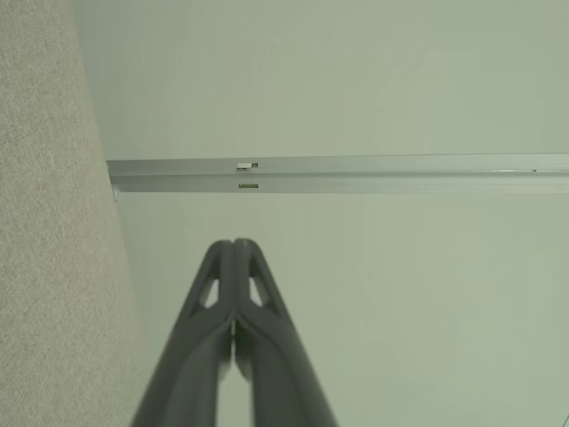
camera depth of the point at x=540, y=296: 82 centimeters.
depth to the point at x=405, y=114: 65 centimeters.
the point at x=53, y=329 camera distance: 27 centimeters.
